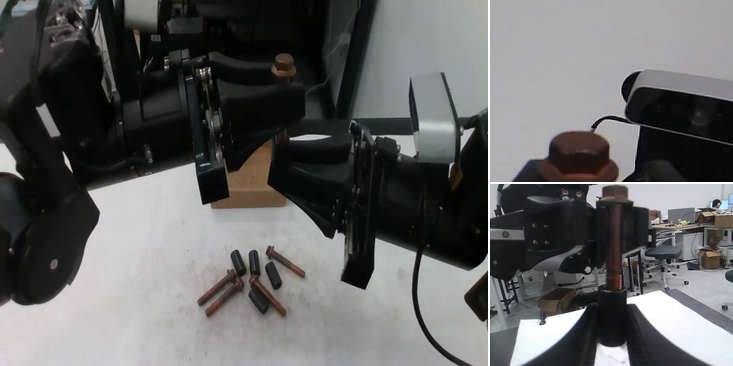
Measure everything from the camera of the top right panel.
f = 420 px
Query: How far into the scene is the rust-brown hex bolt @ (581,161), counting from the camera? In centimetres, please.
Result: I'd say 10.6cm.
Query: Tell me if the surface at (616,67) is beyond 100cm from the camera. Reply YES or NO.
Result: NO
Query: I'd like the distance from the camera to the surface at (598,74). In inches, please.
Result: The camera is 22.8in from the surface at (598,74).
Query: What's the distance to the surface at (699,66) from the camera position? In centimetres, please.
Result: Somewhere near 55.9cm.
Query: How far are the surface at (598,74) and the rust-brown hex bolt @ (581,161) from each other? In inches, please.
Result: That's roughly 18.7in.
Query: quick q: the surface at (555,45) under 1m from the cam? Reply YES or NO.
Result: YES
